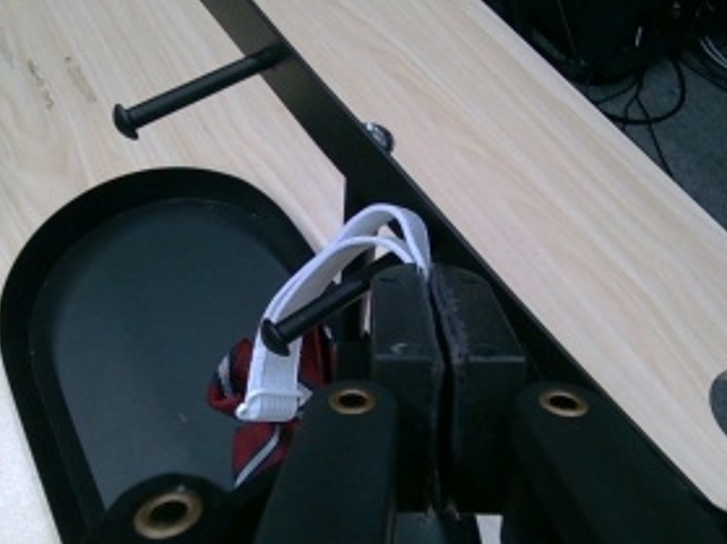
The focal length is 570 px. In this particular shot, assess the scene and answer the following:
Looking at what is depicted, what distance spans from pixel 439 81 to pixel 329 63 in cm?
8.0

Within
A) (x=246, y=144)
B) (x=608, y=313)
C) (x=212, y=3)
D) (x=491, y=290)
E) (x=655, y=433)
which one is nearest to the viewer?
(x=491, y=290)

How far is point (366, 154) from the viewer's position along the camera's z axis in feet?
0.37

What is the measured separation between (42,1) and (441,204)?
34.0 centimetres

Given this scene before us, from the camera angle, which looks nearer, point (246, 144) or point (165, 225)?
point (165, 225)

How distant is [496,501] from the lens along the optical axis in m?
0.08

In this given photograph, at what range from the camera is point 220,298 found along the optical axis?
308 mm

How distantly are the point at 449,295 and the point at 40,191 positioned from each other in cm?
32.8

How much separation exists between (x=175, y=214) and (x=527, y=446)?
301 millimetres

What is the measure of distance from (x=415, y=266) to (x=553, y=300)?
0.24 meters

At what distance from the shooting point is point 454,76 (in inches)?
16.05

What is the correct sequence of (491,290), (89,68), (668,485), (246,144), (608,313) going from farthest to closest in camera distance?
(89,68) → (246,144) → (608,313) → (491,290) → (668,485)

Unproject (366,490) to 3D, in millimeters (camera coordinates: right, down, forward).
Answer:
(0, 22, 57)

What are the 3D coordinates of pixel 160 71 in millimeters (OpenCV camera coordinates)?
(-142, -140, 394)

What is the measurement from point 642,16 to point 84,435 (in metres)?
1.40

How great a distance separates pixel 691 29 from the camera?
136.2 cm

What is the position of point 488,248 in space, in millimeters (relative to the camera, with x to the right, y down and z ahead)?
(75, -14, 341)

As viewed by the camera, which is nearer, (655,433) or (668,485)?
(668,485)

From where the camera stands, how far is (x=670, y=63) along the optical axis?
1453 mm

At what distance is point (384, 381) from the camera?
0.254ft

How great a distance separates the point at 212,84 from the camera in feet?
0.45

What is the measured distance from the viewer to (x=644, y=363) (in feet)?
1.02

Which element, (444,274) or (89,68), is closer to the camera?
(444,274)
